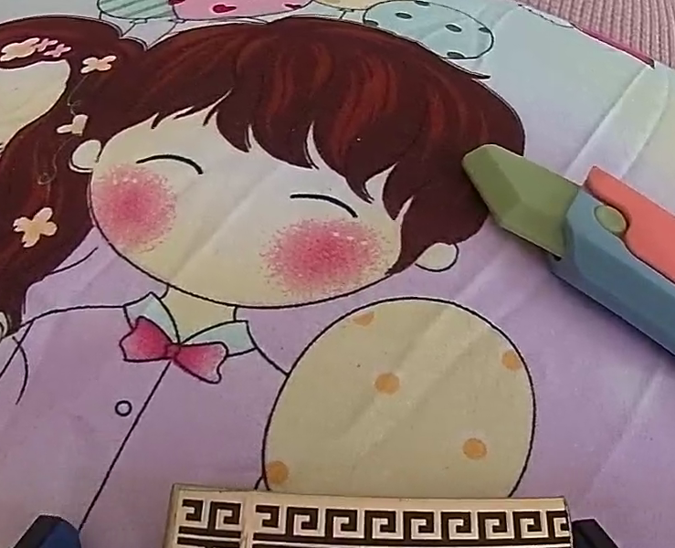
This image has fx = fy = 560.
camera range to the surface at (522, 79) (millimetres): 213
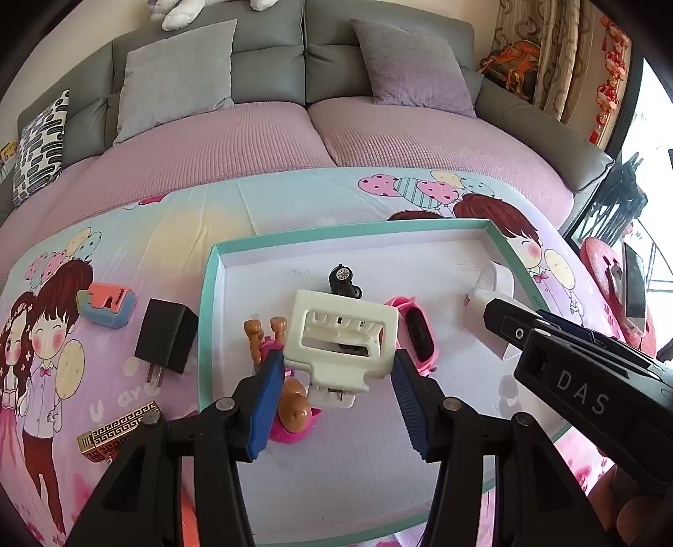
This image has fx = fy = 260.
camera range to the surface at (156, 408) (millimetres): 137
